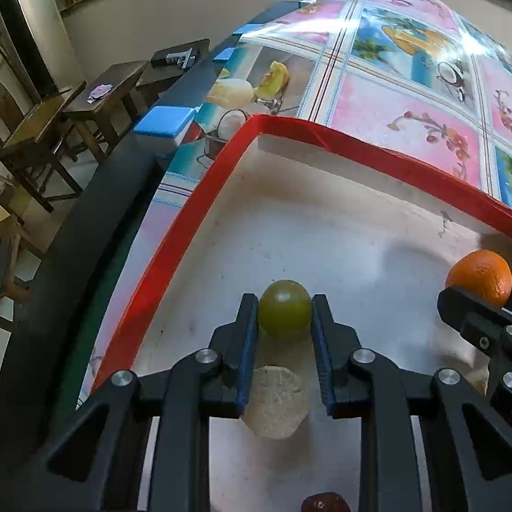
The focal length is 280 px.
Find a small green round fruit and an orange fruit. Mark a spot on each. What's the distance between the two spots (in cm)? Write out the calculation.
Small green round fruit: pixel (285, 307), depth ≈ 10.2 cm
Orange fruit: pixel (484, 274), depth ≈ 10.0 cm
Offset across the image ≈ 8.7 cm
Depth offset = 10.2 - 10.0 = 0.2 cm
Distance = √(offset across the image² + depth offset²) = √(8.7² + 0.2²) = 8.7 cm
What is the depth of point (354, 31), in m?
0.192
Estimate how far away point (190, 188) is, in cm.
15.1
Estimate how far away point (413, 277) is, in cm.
12.9
